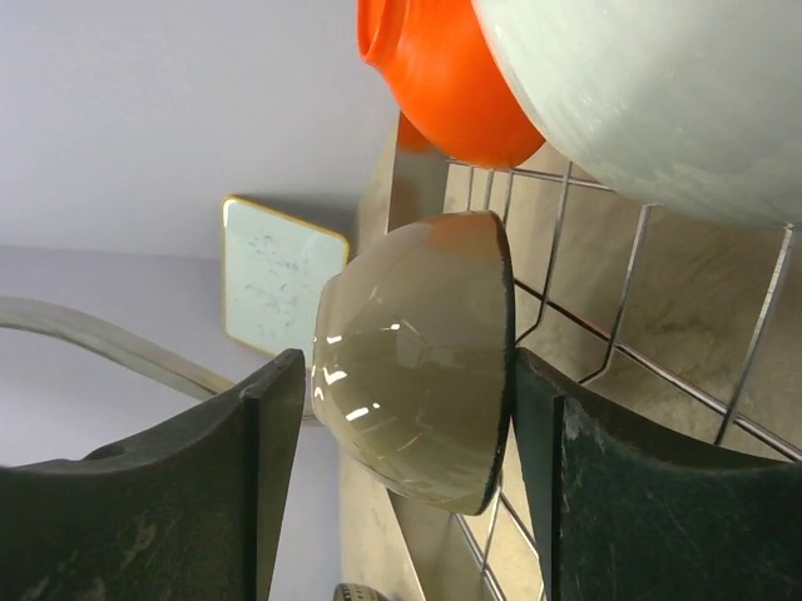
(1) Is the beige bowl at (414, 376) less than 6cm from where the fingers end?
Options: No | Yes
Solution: Yes
